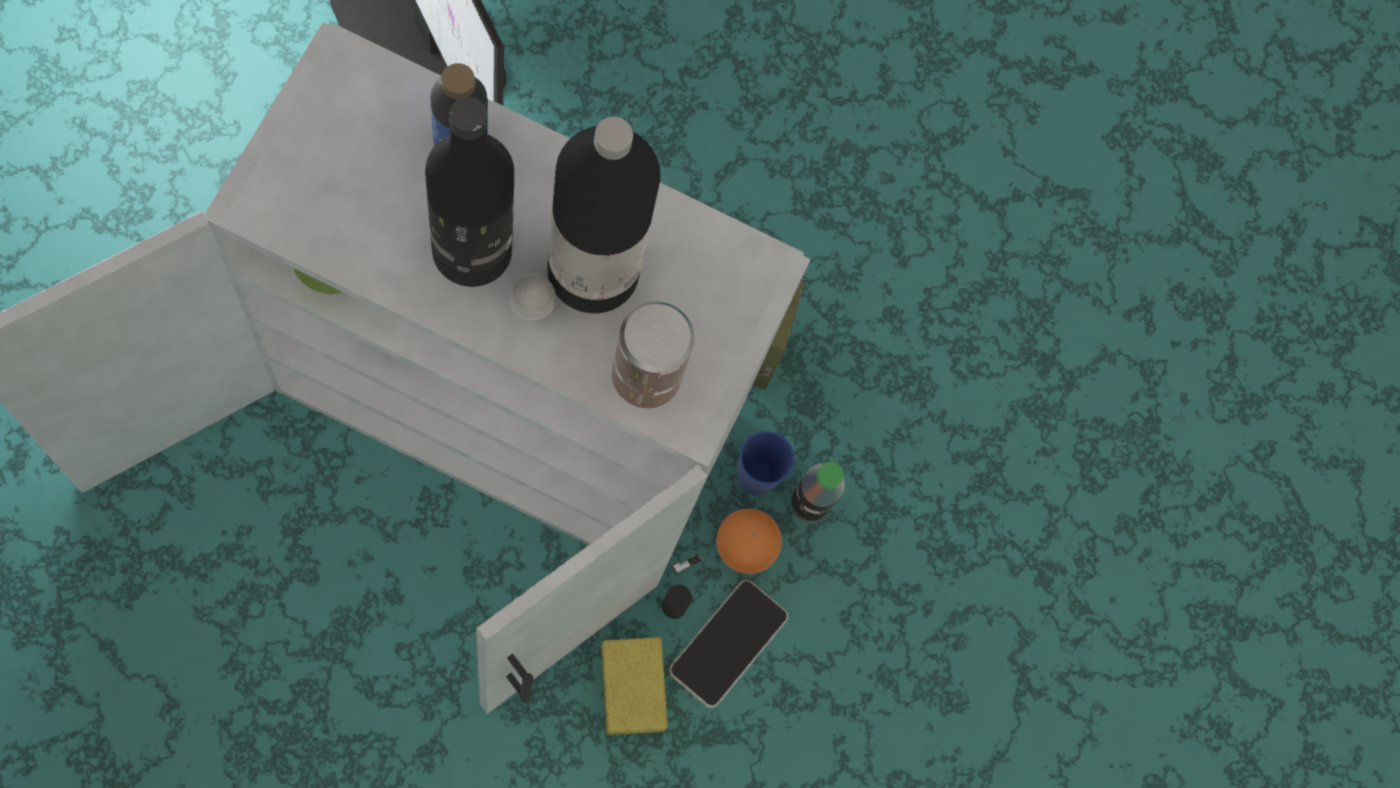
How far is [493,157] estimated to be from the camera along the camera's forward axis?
155.5 cm

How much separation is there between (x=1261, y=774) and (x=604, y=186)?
1249 millimetres

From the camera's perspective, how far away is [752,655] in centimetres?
224.3

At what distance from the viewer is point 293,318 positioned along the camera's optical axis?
2012 mm

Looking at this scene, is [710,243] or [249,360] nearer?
[710,243]

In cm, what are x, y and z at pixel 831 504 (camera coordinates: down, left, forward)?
(13.1, -15.6, 221.6)

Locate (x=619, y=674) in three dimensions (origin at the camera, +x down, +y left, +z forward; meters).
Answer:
(0.329, 0.094, 2.190)

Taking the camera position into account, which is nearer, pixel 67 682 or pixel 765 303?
pixel 765 303

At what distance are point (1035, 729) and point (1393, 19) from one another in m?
1.134

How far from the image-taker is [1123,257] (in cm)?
245.3

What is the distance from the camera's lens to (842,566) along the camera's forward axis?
2.294 m

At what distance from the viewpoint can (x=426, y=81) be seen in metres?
1.814

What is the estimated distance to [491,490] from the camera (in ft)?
7.405

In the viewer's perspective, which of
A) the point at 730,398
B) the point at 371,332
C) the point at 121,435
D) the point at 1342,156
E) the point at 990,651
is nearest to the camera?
the point at 730,398

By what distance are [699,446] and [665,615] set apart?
0.561 metres

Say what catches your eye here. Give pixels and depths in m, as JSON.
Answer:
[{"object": "sponge", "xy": [633, 686], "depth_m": 2.188}]

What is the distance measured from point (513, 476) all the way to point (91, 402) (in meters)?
0.465

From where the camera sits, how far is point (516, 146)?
1.805 m
